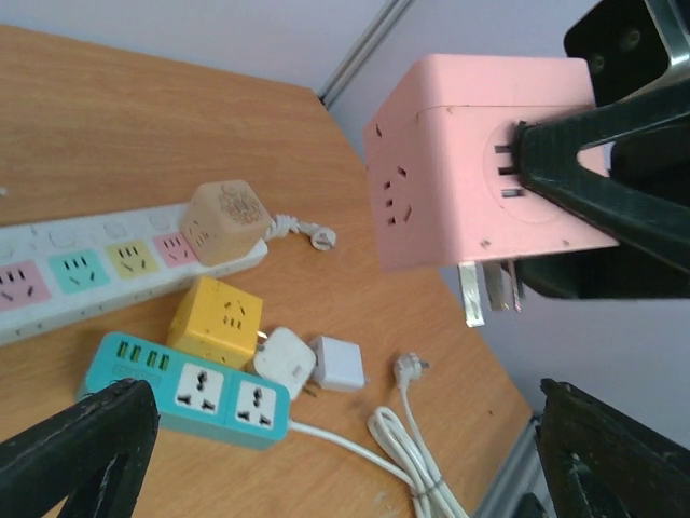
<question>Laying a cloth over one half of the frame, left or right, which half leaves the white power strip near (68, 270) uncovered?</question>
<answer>right</answer>
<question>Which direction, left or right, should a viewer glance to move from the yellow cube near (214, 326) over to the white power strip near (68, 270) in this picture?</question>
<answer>left</answer>
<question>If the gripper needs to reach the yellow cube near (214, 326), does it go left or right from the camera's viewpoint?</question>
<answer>left</answer>
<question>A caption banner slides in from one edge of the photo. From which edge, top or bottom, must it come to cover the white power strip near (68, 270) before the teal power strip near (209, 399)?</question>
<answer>top</answer>
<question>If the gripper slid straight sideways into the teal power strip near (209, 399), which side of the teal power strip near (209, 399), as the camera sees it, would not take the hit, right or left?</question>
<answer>left</answer>
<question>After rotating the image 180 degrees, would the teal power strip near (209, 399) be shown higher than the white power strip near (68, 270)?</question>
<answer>yes</answer>
